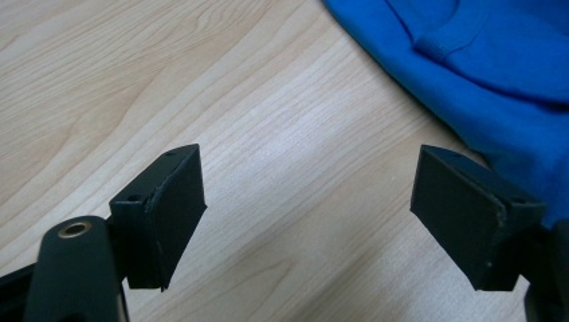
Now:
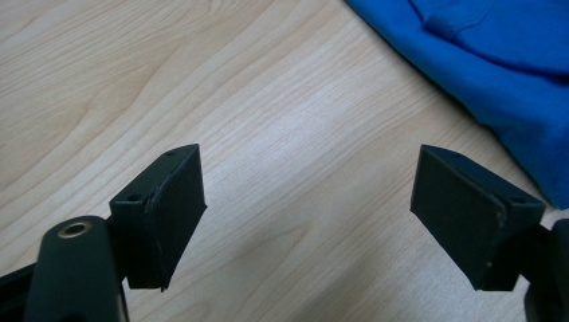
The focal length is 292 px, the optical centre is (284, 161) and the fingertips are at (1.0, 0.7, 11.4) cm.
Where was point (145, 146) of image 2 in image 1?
[128, 174]
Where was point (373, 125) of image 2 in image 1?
[363, 150]
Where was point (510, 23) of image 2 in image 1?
[501, 45]
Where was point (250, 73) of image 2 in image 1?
[236, 95]
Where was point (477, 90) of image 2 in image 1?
[467, 117]
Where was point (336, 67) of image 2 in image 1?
[325, 88]
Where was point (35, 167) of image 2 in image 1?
[13, 197]
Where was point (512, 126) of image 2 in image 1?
[503, 155]
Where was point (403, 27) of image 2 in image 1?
[392, 48]
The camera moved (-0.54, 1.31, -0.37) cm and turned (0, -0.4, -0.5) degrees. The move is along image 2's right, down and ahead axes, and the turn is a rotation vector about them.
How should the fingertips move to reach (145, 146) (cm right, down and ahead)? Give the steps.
In image 1: (128, 174)
Lens distortion: small
Corrected for the turn = (128, 174) rotated by (0, 0.4, 0.5) degrees = (131, 173)
Shift in y = 173 − 146 = 27 px
Pixels from centre = 173 − 161 = 12 px
Depth = (focal length × move down − pixels from centre × move ahead) / shift = (292 × 1.31 − 12 × (-0.37)) / 27 = (382.52 − (-4.44)) / 27 = 386.96 / 27 = 14.3 cm
Right of the camera = (x − centre x) × depth / focal length = (145 − 284) × 14.3 / 292 = -6.8 cm
Down from the camera = (y − centre y) × depth / focal length = (146 − 161) × 14.3 / 292 = -0.7 cm
From the fingertips = (right, down, depth) − fingertips = (-6.8, -0.7, 14.3) − (1.0, 0.7, 11.4) = (-7.8, -1.4, 2.9) cm
Would closing now pinch that exact spot? no
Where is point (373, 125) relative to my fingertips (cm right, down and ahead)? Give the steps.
In image 1: (363, 150)
Lens distortion: small
Corrected for the turn = (363, 150) rotated by (0, 0.4, 0.5) degrees = (365, 151)
Shift in y = 151 − 125 = 26 px
Pixels from centre = 151 − 161 = -10 px
Depth = (focal length × move down − pixels from centre × move ahead) / shift = (292 × 1.31 − (-10) × (-0.37)) / 26 = (382.52 − 3.7) / 26 = 378.82 / 26 = 14.6 cm
Right of the camera = (x − centre x) × depth / focal length = (373 − 284) × 14.6 / 292 = 4.4 cm
Down from the camera = (y − centre y) × depth / focal length = (125 − 161) × 14.6 / 292 = -1.8 cm
From the fingertips = (right, down, depth) − fingertips = (4.4, -1.8, 14.6) − (1.0, 0.7, 11.4) = (3.4, -2.5, 3.2) cm
Would closing now pinch that exact spot? no
